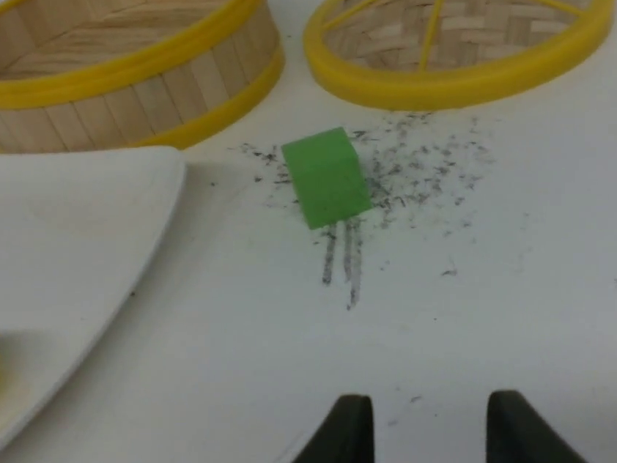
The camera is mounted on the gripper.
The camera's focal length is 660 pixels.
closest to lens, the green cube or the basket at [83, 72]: the green cube
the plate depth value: 15.2 inches
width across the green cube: 1.4 inches
